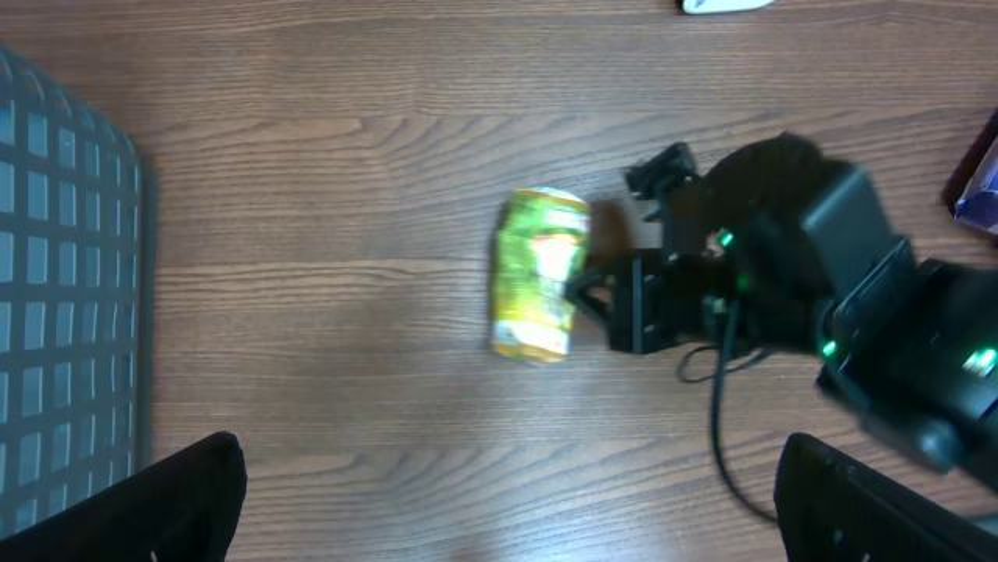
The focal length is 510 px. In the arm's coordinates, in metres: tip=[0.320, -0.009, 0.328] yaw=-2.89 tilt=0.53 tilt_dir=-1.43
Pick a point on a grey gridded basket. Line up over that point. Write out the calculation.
Grey gridded basket: pixel (78, 189)
Where the gripper would land: (473, 349)
Error right in the image ≈ -0.261 m
Error up in the image ≈ 0.108 m
Image right, in the arm's axes = (cos(yaw), sin(yaw)) = (cos(-2.89), sin(-2.89)) = (-0.969, -0.249)
Image up, in the arm's axes = (-sin(yaw), cos(yaw)) = (0.249, -0.969)
Move = error right · image right + error up · image up = -0.261 · (-0.969, -0.249) + 0.108 · (0.249, -0.969) = (0.280, -0.040) m
Target = tip + move = (0.320, -0.009) + (0.280, -0.040) = (0.600, -0.049) m
Distance to move = √(0.280² + (-0.040)²) = 0.283 m
Lined up already (within 0.02 m)? 0.283 ≥ 0.02, so no
